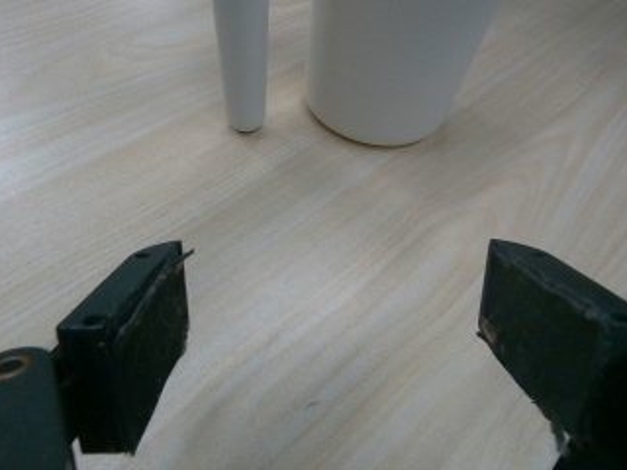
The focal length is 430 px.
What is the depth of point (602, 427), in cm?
6.7
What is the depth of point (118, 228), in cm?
15.3
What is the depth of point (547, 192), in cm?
18.9
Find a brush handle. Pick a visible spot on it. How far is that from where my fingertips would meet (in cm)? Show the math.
Where the fingertips would meet: pixel (340, 259), depth ≈ 11.2 cm
Brush handle: pixel (251, 53), depth ≈ 15.9 cm
Forward = object depth - fingertip depth = 15.9 - 11.2 = 4.7 cm
Right of the fingertips ≈ -2.9 cm
Down from the fingertips ≈ -7.4 cm
Straight-line distance = sqrt(forward^2 + right^2 + down^2) = sqrt(4.7^2 + (-2.9)^2 + (-7.4)^2) = 9.2 cm
